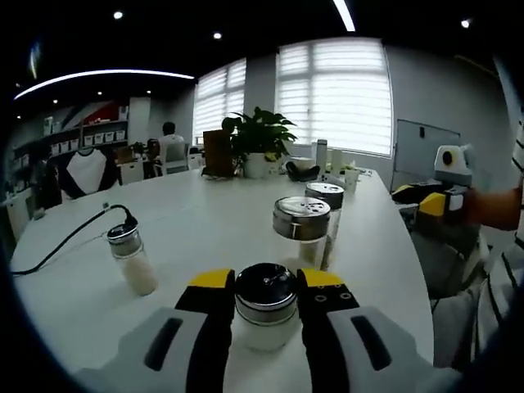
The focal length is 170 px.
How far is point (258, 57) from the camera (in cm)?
230.6
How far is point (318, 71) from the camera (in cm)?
191.2
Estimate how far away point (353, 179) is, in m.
0.681
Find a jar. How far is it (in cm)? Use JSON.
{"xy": [328, 192], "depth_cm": 20.2}
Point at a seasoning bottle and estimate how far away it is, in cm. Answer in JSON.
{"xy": [300, 217], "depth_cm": 13.4}
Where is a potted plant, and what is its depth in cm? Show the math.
Pixel: (259, 135)
Opposite edges: (231, 151), (287, 129)
Span in the image = sqrt((287 - 231)**2 + (151 - 129)**2) = 60 px
Actual span ~ 29.7 cm
Depth = focal length * actual span / span in the image = 170 * 29.7 / 60 = 84.2 cm
